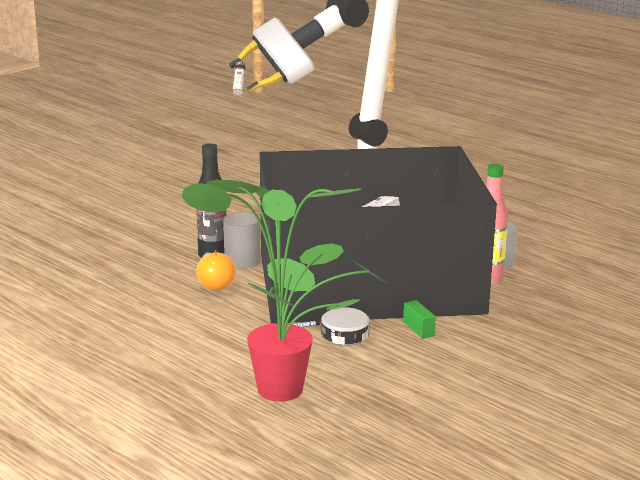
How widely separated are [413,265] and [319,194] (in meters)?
0.471

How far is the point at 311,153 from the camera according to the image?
2.310 m

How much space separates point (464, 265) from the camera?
2.114 metres

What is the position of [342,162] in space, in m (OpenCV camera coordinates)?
(0.044, -0.153, 2.325)

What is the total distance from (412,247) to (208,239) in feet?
1.527

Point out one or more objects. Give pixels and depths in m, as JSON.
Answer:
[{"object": "can", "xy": [345, 326], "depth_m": 2.040}, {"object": "mug", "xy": [242, 239], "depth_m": 2.303}]

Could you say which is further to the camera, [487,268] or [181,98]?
[181,98]

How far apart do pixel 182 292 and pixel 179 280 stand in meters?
0.053

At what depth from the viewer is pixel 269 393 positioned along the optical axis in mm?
1877

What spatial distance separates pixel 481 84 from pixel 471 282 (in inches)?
58.29

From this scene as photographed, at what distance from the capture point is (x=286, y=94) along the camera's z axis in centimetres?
338.7

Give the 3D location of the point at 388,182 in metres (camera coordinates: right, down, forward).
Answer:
(0.137, -0.115, 2.353)

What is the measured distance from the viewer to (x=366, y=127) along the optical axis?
8.804 feet

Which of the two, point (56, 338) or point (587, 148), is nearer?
point (56, 338)

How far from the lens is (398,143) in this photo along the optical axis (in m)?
3.011

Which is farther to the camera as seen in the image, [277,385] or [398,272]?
[398,272]

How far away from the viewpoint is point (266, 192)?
183.6 centimetres

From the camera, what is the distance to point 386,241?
2.078 metres
